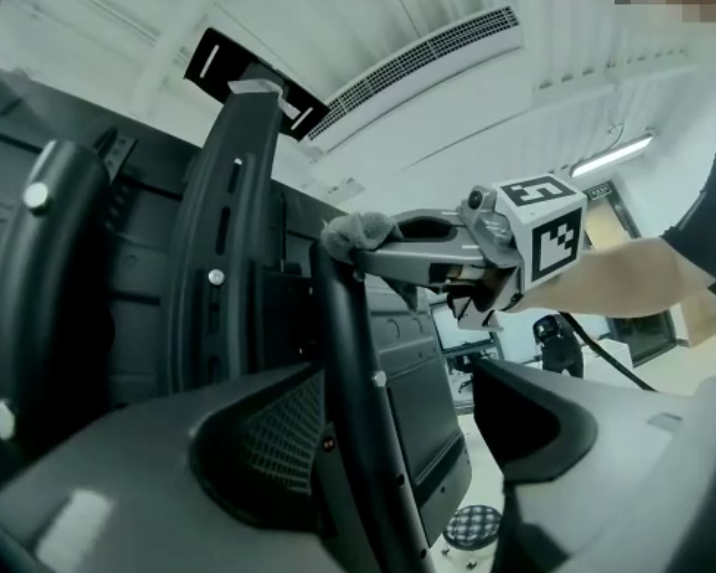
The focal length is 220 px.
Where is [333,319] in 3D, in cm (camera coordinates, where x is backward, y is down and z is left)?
(-19.2, 2.8, 2.1)

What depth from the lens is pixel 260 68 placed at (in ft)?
0.783

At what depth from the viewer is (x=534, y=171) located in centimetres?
207.8

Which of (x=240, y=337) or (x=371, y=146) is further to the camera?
(x=371, y=146)

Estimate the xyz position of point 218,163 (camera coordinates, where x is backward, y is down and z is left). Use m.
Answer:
(-0.177, -0.108, 0.135)

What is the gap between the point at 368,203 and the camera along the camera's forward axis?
2.517 meters

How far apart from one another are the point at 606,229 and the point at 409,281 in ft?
12.927

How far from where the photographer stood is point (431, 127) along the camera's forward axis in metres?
1.189

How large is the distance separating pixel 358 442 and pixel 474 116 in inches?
68.34

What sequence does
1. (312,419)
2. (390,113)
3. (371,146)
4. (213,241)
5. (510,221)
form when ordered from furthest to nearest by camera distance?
1. (371,146)
2. (390,113)
3. (213,241)
4. (510,221)
5. (312,419)

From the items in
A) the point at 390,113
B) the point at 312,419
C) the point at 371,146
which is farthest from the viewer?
the point at 371,146

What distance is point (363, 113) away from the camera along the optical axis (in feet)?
3.538

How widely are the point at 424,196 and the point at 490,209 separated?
2.665m

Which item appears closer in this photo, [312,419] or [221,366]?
[312,419]

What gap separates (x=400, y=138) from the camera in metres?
1.288

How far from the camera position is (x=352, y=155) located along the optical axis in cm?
140.1

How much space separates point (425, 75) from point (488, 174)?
71.74 inches

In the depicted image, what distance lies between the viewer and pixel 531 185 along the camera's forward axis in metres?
0.140

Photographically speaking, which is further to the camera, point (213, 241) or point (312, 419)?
point (213, 241)

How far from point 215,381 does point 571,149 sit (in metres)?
3.494

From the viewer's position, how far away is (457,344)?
10.773 feet

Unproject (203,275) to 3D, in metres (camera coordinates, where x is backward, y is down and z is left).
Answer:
(-0.153, -0.005, 0.114)

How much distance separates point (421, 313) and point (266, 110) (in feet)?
1.271
